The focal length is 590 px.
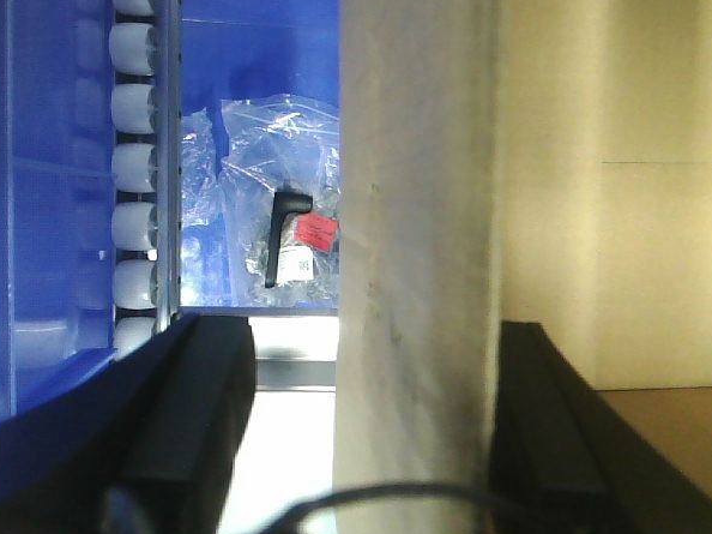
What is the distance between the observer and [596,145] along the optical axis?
332mm

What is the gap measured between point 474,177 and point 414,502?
0.062 metres

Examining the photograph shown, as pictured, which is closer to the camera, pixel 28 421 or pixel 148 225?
pixel 28 421

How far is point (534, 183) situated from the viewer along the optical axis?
1.085 ft

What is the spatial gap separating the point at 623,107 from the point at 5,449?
1.119 ft

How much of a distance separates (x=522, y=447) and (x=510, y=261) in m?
0.264

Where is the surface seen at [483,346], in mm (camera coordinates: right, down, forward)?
(17, 10, 79)

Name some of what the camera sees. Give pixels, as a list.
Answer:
- red label [320,231]
- black lever handle [275,233]
- blue bin [259,43]

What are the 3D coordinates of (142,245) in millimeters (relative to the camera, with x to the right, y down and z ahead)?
(-128, -13, 357)

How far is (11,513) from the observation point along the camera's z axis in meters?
0.061

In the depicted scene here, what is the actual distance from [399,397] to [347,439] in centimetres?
8.2

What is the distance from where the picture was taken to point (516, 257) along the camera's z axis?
0.336 meters

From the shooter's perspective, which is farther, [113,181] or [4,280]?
[113,181]

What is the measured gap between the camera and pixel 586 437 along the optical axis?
0.085 metres

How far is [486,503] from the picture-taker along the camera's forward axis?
0.087m

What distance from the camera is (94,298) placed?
370mm

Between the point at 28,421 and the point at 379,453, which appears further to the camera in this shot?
the point at 379,453

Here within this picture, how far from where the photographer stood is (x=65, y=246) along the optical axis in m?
0.326
